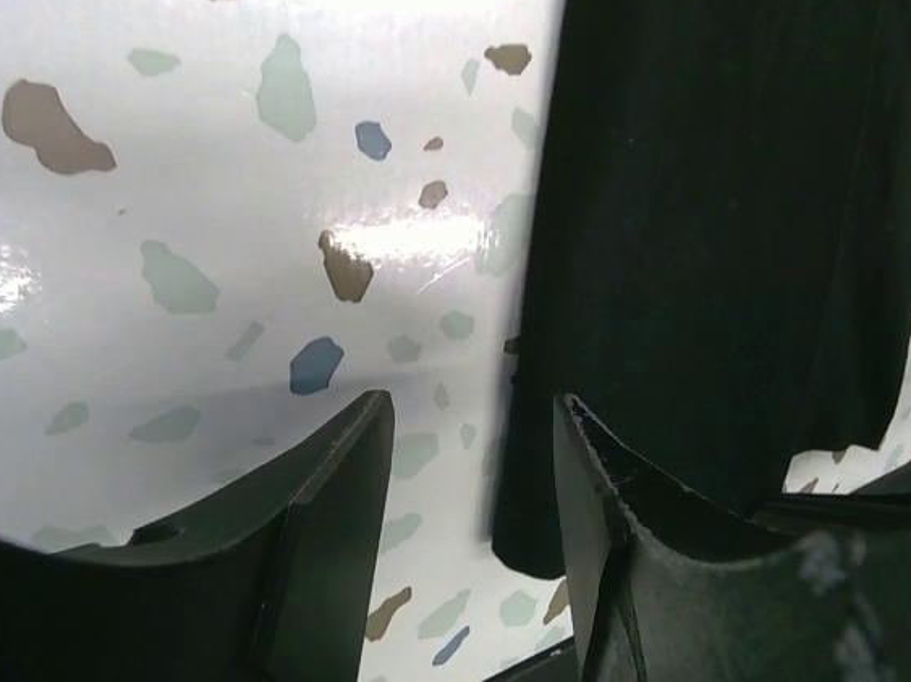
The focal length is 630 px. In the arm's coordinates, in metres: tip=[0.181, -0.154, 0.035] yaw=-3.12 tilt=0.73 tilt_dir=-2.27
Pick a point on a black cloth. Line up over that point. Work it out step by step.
Black cloth: pixel (774, 68)
Spot straight below the gripper: (421, 361)
Gap right in the picture ≈ 0.123 m
Gap up in the picture ≈ 0.078 m
Picture right, in the arm's axes = (cos(yaw), sin(yaw)) = (cos(-3.12), sin(-3.12)) = (-1.000, -0.022)
Picture up, in the arm's axes = (-sin(yaw), cos(yaw)) = (0.022, -1.000)
Move = gap right * picture right + gap up * picture up = 0.123 * (-1.000, -0.022) + 0.078 * (0.022, -1.000) = (-0.121, -0.081) m
New position = tip + move = (0.181, -0.154) + (-0.121, -0.081) = (0.060, -0.235) m
Length of the move = sqrt((-0.121)^2 + (-0.081)^2) = 0.146 m
Lined up already (within 0.02 m)? 0.146 >= 0.02, so no
